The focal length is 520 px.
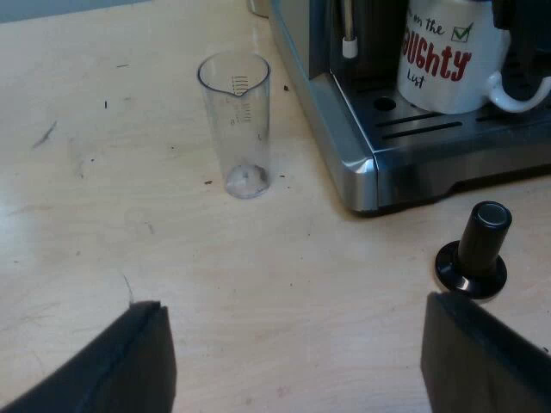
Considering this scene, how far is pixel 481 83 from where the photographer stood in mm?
396

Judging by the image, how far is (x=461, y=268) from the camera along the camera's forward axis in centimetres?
36.9

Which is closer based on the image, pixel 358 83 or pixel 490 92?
pixel 490 92

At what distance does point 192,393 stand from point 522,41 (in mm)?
272

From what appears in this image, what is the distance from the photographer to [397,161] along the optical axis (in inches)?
15.28

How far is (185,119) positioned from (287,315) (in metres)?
0.242

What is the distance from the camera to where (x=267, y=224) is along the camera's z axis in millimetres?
422

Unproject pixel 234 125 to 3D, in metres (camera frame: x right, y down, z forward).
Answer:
(-0.034, -0.068, 0.377)

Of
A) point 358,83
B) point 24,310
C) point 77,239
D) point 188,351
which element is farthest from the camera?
point 358,83

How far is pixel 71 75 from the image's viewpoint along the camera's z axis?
1.858 ft

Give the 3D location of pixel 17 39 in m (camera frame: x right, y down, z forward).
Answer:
(-0.311, -0.213, 0.619)

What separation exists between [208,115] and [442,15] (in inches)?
6.99

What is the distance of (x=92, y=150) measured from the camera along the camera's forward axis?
487 millimetres

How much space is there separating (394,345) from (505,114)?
205 mm

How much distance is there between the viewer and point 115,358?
0.089 m

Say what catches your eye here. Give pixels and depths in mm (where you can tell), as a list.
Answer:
- mug (448,60): 381 mm
- glass (238,120)
- tabletop (102,214): 433 mm

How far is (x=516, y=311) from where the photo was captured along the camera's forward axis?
364 millimetres

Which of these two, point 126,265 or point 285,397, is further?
point 126,265
